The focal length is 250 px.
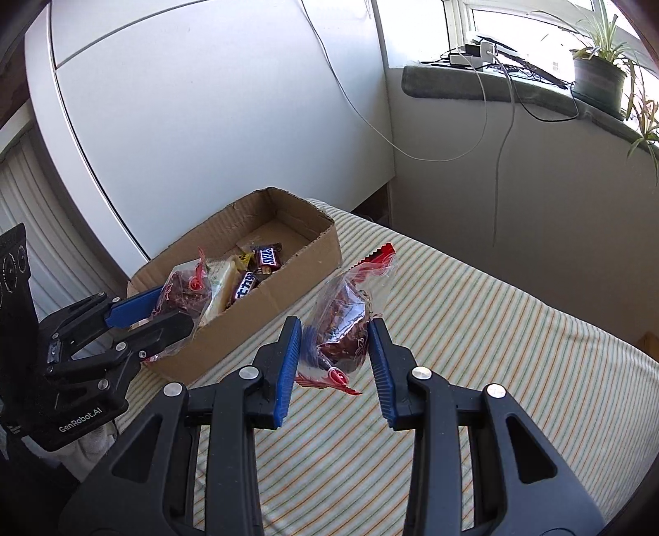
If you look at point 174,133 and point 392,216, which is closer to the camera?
point 174,133

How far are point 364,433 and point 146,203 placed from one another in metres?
0.363

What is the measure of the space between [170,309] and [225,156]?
28.0cm

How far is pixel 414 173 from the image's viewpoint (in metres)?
0.623

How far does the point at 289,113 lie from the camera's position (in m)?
0.369

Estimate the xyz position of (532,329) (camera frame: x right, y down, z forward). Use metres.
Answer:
(0.208, 0.065, 0.195)

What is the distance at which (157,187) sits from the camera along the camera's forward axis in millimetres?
272

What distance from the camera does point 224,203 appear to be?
1.193 ft

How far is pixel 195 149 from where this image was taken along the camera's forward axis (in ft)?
0.951

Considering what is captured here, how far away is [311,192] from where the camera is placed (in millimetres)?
490

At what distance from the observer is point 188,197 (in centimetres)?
31.4

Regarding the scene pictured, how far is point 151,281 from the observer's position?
30.1 centimetres

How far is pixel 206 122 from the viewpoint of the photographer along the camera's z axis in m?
0.282

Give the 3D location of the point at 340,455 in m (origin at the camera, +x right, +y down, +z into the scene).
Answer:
(0.008, 0.153, 0.167)

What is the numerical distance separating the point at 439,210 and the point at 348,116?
0.349 m

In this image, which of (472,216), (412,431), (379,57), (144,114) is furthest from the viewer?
(472,216)

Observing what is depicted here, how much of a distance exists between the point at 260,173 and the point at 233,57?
0.655 ft

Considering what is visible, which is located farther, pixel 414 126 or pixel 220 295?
pixel 414 126

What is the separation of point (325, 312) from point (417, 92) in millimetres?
576

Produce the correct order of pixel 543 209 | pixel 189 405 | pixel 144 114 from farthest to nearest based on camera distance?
pixel 543 209 → pixel 144 114 → pixel 189 405

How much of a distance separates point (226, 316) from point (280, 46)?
0.404 metres

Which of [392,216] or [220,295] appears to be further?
[392,216]

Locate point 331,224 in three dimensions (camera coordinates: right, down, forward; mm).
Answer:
(3, -47, 275)
